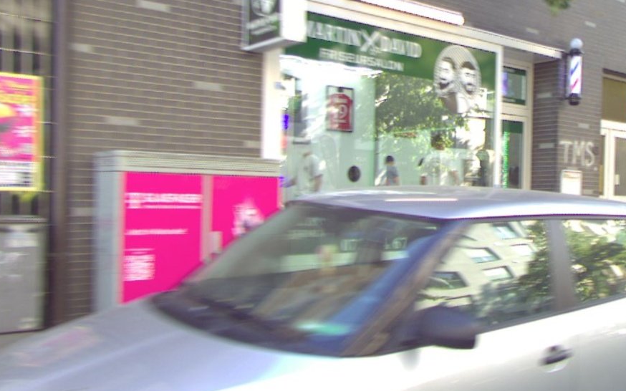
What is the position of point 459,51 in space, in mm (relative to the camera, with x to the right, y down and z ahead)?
(1718, -1611, 8163)

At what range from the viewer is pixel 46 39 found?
5.74 meters

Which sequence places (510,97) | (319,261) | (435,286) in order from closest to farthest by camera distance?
1. (319,261)
2. (435,286)
3. (510,97)

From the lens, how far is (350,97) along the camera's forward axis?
13.4 metres

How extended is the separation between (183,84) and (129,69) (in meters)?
0.46

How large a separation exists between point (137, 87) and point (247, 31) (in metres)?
1.11

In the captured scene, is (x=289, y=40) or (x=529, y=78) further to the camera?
(x=529, y=78)

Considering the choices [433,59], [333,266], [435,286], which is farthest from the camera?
[433,59]

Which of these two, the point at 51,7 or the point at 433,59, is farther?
the point at 433,59

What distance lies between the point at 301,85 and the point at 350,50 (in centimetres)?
559

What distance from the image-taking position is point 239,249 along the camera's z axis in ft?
10.7

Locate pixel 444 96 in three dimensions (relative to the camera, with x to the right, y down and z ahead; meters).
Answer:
(1.52, -1.10, 8.05)

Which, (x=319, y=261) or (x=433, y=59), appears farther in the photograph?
(x=433, y=59)

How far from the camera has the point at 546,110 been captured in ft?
30.9

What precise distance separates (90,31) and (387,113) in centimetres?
821

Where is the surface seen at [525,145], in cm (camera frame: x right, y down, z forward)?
(290, -67, 943)

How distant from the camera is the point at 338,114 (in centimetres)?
1331

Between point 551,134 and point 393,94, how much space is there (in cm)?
452

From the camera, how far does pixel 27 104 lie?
571 cm

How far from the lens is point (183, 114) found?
635cm

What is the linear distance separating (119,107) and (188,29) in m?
0.90

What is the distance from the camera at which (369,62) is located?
7.44m

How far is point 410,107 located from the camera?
42.5ft
